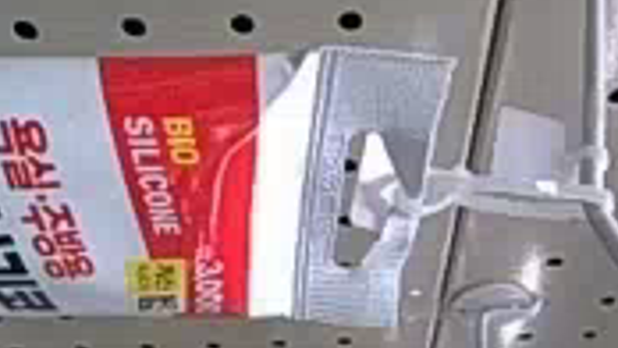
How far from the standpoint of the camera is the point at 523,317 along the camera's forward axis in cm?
32.4

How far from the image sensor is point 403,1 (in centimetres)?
20.7

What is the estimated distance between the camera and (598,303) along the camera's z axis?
32.2cm

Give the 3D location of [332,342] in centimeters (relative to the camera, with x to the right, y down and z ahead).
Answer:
(1.1, 7.6, 34.2)

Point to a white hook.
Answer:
[509,193]

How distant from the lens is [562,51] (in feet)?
0.723

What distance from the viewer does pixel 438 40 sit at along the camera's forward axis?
21.7 centimetres

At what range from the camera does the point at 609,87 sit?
231 millimetres

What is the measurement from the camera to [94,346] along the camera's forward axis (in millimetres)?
342

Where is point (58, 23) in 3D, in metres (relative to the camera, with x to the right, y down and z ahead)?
(-0.067, -0.040, 0.211)

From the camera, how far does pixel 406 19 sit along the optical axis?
0.212m
